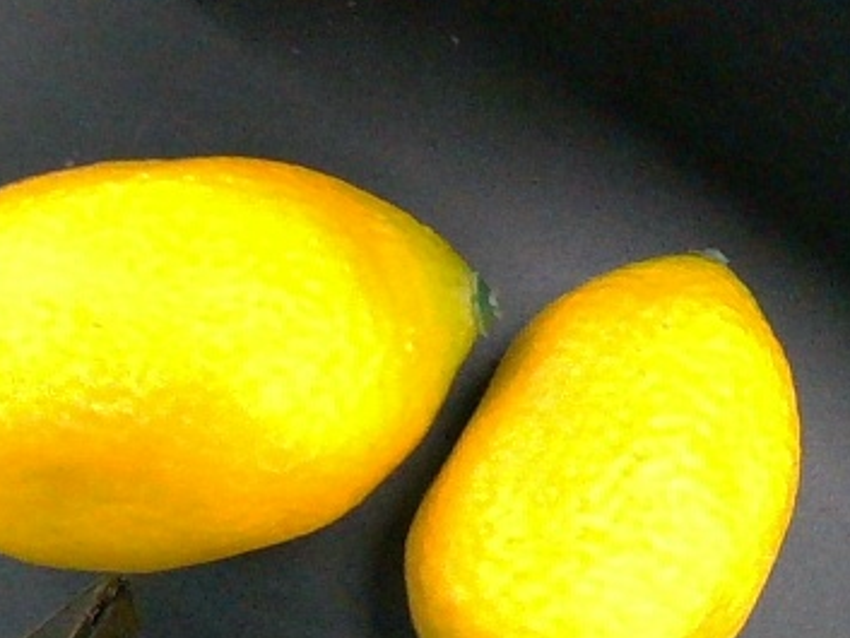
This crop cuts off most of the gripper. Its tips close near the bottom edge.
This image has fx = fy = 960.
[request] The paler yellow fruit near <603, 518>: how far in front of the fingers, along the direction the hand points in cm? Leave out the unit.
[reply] 2.6
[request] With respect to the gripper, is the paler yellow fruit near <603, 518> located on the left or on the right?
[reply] right
